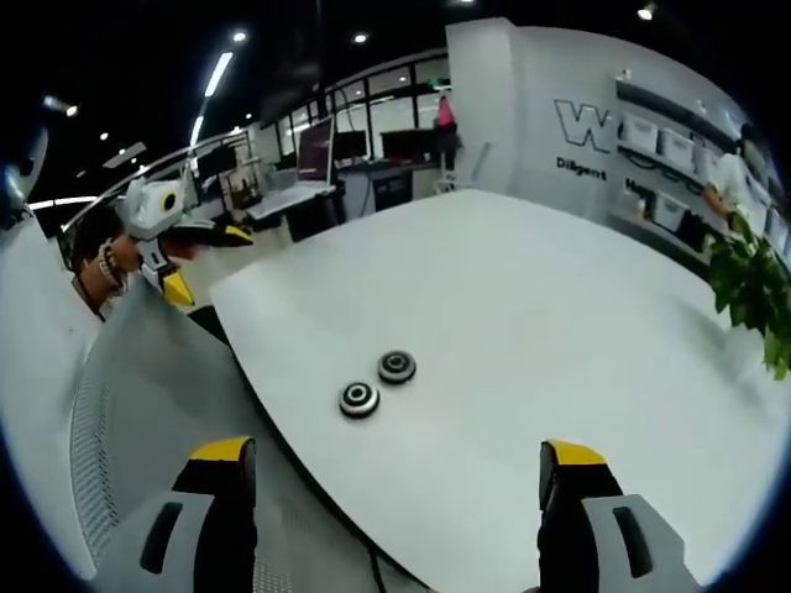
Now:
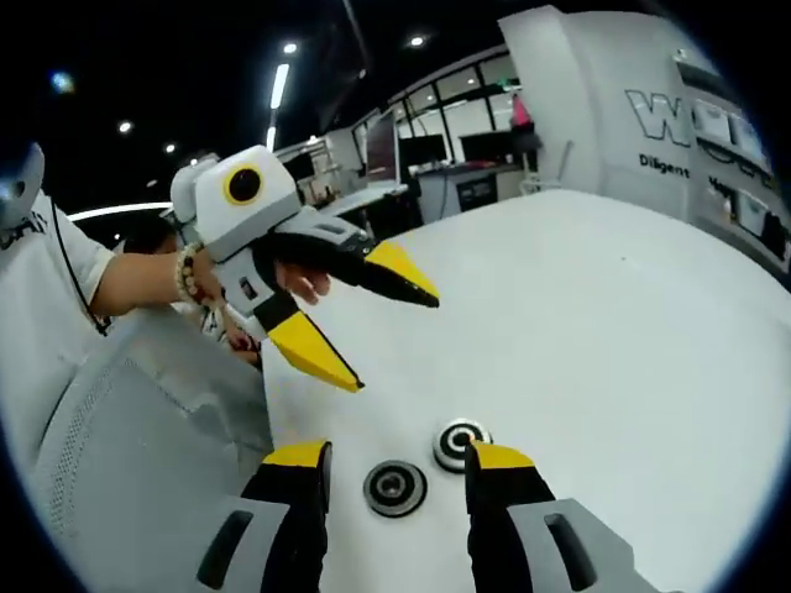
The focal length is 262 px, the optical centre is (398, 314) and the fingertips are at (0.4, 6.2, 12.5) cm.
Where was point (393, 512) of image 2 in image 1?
[359, 411]
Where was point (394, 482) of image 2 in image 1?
[358, 392]
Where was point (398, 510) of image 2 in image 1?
[362, 410]
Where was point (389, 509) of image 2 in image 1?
[356, 409]
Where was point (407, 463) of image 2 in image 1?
[363, 380]
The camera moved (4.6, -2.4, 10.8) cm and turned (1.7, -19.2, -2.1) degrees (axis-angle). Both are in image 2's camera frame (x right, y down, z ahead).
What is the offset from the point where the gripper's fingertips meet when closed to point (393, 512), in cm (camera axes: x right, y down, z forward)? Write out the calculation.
Same point in image 1: (359, 411)
Lens distortion: too large to triangulate
Depth ≈ 13.5 cm
Right of the camera ≈ -0.3 cm
Down from the camera ≈ 12.9 cm
From the fingertips = (right, down, depth) - fingertips = (-0.3, 12.9, 13.5) - (0.4, 6.2, 12.5) = (-0.7, 6.7, 1.0) cm
Between the fingers? no
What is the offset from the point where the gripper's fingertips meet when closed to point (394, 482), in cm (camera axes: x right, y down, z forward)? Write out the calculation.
Same point in image 1: (358, 392)
Lens distortion: too large to triangulate
Depth ≈ 14.8 cm
Right of the camera ≈ -0.3 cm
Down from the camera ≈ 11.1 cm
From the fingertips = (right, down, depth) - fingertips = (-0.3, 11.1, 14.8) - (0.4, 6.2, 12.5) = (-0.7, 4.9, 2.3) cm
Between the fingers? no
